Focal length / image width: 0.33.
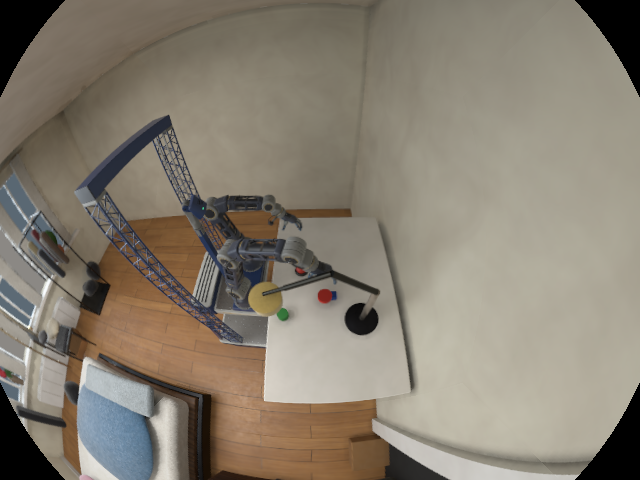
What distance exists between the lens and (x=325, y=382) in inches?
35.99

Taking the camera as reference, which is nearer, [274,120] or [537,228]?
[537,228]

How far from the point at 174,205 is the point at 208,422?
3143 millimetres

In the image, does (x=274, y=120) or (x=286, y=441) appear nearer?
(x=286, y=441)

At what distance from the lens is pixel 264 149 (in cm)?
234.0

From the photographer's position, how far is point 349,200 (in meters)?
3.014

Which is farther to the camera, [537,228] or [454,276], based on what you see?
[454,276]

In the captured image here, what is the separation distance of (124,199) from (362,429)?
4875mm

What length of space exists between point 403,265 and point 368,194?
1.021m

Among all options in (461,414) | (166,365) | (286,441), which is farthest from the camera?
(166,365)

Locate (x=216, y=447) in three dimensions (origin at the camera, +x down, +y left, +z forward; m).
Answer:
(1.970, 0.982, 1.124)

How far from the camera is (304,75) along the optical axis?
1.676m

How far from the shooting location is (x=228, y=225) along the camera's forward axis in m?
1.116

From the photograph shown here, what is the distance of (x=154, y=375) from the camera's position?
1.494 metres

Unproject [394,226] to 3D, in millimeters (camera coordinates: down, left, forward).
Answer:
(-90, -497, 1348)

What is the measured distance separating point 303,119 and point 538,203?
7.468 feet

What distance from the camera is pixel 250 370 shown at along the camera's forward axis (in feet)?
5.587

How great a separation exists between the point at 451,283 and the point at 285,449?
1958 millimetres

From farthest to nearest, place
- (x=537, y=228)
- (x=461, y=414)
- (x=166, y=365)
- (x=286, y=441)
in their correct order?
(x=166, y=365)
(x=286, y=441)
(x=461, y=414)
(x=537, y=228)

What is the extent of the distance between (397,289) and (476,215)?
0.837 m

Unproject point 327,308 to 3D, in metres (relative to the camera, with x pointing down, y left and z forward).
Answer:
(0.400, -0.044, 1.188)

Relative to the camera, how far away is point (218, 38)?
1230 mm

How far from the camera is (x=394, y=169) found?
128.2 centimetres
